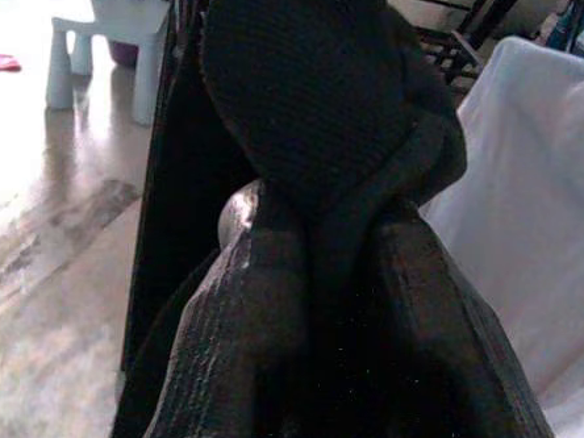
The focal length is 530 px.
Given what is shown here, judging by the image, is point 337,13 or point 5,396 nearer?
point 337,13

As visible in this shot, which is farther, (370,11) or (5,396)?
(5,396)

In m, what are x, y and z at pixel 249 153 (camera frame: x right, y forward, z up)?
(-0.006, 0.075, 0.009)

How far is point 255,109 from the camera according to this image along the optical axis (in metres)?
0.07

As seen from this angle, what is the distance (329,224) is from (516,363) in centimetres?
2.7

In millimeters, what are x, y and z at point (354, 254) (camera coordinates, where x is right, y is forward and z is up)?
(8, 71, -5)

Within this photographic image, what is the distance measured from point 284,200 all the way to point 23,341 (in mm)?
978

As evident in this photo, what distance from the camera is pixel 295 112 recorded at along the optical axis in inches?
2.89

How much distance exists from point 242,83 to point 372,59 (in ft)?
0.06

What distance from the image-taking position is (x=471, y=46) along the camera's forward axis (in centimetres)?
105.1

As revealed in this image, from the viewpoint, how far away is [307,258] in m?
0.07

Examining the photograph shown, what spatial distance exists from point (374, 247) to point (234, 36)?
0.04m

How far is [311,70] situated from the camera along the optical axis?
0.07 metres

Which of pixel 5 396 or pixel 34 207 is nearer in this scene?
pixel 5 396

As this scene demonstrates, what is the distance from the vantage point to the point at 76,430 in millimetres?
822

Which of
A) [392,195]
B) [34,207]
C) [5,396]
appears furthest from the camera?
[34,207]

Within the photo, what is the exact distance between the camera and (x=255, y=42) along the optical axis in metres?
0.07

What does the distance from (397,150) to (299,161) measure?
0.045 feet

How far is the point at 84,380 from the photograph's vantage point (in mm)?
885

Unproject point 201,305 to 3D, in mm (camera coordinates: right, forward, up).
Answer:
(-10, 61, -10)

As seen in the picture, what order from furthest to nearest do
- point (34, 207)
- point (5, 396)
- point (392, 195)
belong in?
point (34, 207) > point (5, 396) > point (392, 195)

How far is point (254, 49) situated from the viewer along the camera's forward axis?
2.90 inches

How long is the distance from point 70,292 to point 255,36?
3.412ft
